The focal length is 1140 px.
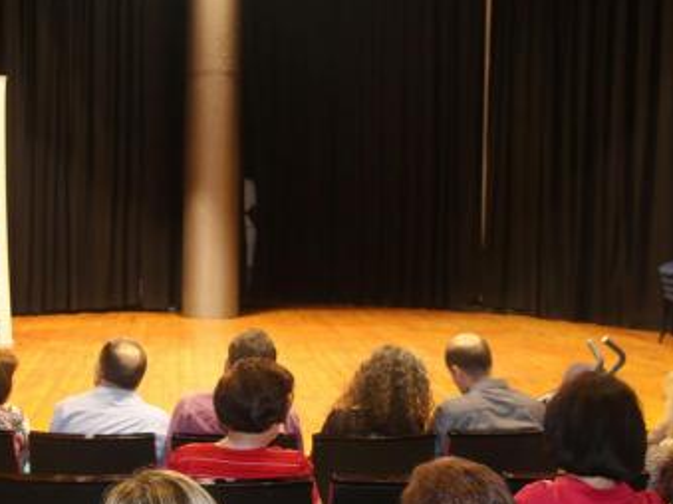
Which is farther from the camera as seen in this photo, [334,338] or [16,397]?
[334,338]

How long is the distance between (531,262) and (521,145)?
119 centimetres

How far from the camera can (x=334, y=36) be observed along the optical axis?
1226cm

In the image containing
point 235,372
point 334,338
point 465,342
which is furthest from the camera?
point 334,338

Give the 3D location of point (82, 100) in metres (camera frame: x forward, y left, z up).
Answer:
(11.12, 2.51, 1.50)

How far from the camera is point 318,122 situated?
12321 mm

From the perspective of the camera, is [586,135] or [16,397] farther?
[586,135]

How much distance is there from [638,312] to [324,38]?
14.2 ft

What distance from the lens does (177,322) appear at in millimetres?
10643

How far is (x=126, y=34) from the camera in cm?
1127

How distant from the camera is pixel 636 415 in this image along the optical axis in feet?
9.19

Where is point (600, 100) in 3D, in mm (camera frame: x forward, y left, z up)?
(10923, -2450, 1412)

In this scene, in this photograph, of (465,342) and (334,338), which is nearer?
(465,342)

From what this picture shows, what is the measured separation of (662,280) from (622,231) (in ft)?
3.60

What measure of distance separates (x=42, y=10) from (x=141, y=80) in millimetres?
1225

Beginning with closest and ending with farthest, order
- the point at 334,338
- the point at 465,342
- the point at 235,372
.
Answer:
the point at 235,372, the point at 465,342, the point at 334,338

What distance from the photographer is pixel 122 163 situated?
37.5ft

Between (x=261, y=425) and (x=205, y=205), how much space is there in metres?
7.95

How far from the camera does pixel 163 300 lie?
38.1ft

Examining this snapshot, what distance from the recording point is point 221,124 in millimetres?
10979

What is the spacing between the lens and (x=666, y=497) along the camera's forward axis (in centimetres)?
203

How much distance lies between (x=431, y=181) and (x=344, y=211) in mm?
989

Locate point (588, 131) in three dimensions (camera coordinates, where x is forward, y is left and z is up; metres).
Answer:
(11.10, -2.38, 1.14)
